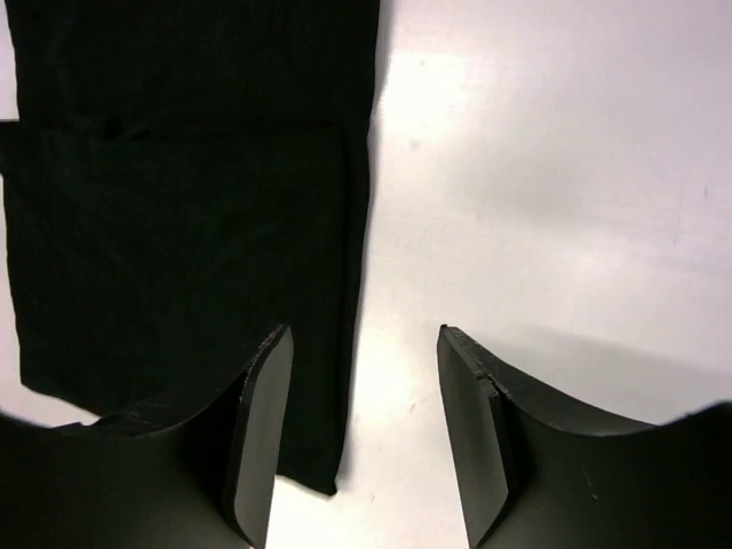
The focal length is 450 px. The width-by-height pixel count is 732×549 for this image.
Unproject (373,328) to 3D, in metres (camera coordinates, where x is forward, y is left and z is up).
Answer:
(0.251, -0.006, -0.031)

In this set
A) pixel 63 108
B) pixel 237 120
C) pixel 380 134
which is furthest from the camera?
pixel 63 108

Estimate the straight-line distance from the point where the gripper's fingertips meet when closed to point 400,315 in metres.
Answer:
0.096

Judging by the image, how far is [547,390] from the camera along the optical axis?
0.289 ft

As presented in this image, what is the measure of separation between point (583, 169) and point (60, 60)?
0.331 m

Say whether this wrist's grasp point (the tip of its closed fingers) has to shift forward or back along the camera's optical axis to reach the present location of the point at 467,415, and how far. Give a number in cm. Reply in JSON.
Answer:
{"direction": "back", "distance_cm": 4.3}

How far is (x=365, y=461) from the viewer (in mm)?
268

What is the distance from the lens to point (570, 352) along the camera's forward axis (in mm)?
215

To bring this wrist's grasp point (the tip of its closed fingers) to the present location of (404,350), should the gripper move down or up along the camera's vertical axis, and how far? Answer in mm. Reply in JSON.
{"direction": "down", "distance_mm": 22}

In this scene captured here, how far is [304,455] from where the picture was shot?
0.281 metres

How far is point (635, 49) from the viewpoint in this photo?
0.185 m

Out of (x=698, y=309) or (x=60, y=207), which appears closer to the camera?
(x=698, y=309)

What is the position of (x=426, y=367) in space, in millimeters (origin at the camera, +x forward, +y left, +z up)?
(243, -35, -51)

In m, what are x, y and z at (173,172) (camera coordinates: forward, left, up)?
(0.279, 0.118, 0.063)

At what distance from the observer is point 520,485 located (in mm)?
69

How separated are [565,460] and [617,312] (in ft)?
0.581

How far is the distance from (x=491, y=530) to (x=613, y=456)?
0.175 ft

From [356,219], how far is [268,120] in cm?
7.5

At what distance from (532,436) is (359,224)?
186mm

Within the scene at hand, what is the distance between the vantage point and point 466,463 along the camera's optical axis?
108 mm

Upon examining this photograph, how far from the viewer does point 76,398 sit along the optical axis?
355mm

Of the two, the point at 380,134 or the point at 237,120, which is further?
the point at 237,120

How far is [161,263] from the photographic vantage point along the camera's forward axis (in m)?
0.296

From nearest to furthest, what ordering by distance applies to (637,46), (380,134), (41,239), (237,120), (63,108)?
(637,46) → (380,134) → (237,120) → (63,108) → (41,239)

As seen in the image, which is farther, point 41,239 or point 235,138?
point 41,239

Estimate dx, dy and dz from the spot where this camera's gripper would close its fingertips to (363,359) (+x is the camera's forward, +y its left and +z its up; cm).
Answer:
(10.8, -0.1, -2.9)

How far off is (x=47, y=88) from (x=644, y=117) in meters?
0.362
